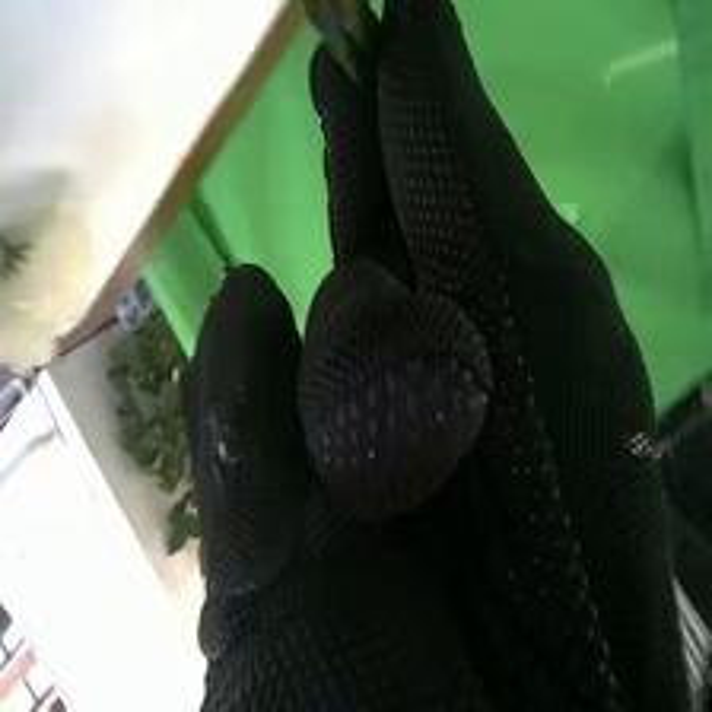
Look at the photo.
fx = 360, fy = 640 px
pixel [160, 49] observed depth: 223 mm.
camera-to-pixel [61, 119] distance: 207 mm.
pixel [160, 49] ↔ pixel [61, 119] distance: 59 mm.
